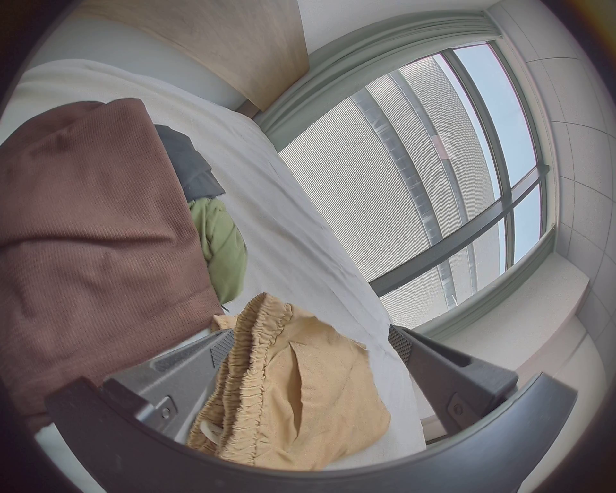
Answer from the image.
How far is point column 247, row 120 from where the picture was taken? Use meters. ~0.703 m
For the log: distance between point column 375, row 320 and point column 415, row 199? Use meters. ~0.931 m
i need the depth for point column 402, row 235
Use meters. ~1.244 m
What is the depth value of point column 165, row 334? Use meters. ~0.085 m
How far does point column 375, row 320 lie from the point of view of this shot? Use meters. ~0.804 m
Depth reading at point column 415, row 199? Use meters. ~1.107 m
